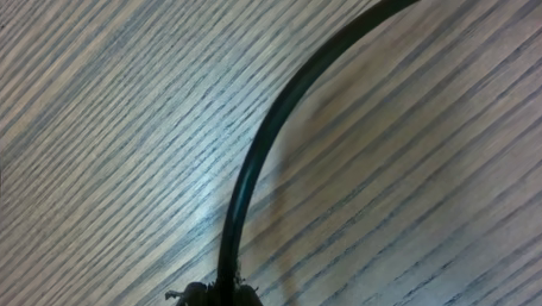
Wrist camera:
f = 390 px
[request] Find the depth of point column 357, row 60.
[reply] The estimated depth of point column 357, row 60 from the camera is 6.2 in.
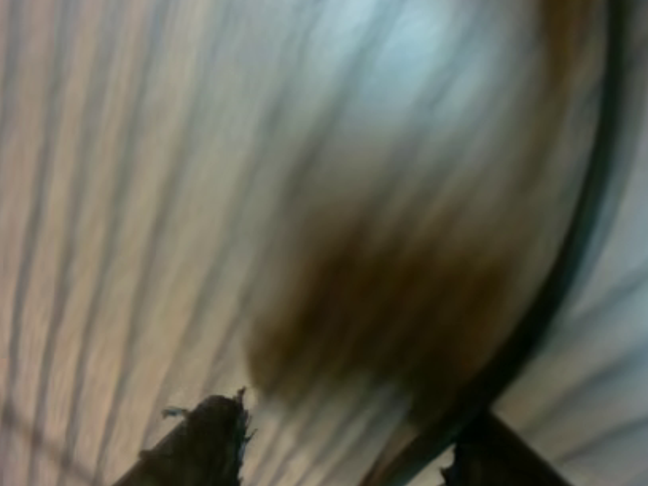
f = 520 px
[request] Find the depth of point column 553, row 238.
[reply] The estimated depth of point column 553, row 238 from the camera is 3.0 in.
